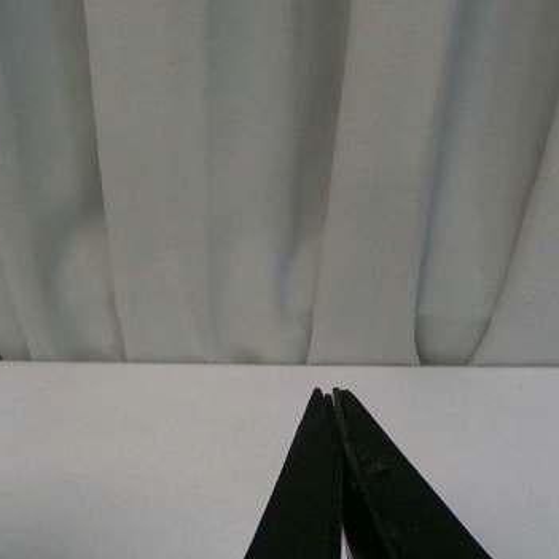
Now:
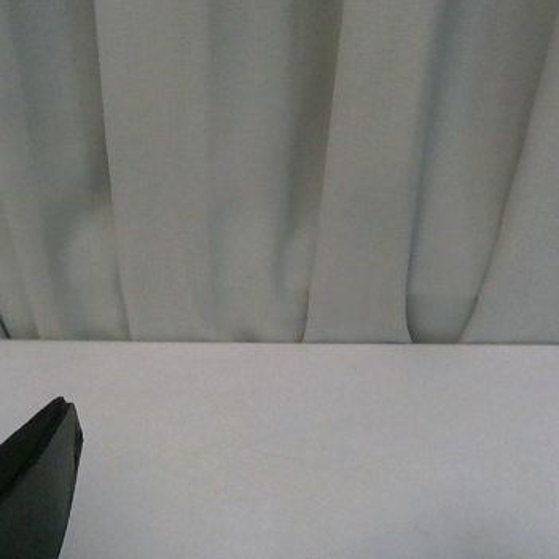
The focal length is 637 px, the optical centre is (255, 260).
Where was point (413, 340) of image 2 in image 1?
[421, 362]
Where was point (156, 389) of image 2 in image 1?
[153, 415]
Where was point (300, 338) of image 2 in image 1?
[303, 360]
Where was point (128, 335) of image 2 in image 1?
[123, 356]
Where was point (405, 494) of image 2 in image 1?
hidden
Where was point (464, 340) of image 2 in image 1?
[475, 362]
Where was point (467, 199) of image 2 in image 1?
[480, 217]
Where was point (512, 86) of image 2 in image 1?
[529, 99]
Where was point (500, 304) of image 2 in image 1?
[514, 326]
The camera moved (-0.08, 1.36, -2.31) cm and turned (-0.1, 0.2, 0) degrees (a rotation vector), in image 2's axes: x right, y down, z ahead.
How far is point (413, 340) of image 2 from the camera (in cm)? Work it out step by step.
Same point in image 1: (421, 362)
Lens distortion: small
Without the rotation = (421, 362) rotated by (0.1, -0.2, 0) degrees = (419, 361)
Parallax in y = 361 - 340 = 21 px
Pixels from centre = 361 - 260 = 101 px
Depth = (focal length × move down - pixels from centre × move ahead) / parallax = (637 × 1.36 - 101 × (-2.31)) / 21 = (866.32 - (-233.31)) / 21 = 1099.63 / 21 = 52.4 cm
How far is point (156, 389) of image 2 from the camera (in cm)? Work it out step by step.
Same point in image 1: (153, 415)
Lens distortion: small
Without the rotation = (153, 415) rotated by (0.1, -0.2, 0) degrees = (151, 414)
Parallax in y = 414 - 389 = 25 px
Pixels from centre = 414 - 260 = 154 px
Depth = (focal length × move down - pixels from centre × move ahead) / parallax = (637 × 1.36 - 154 × (-2.31)) / 25 = (866.32 - (-355.74)) / 25 = 1222.06 / 25 = 48.9 cm
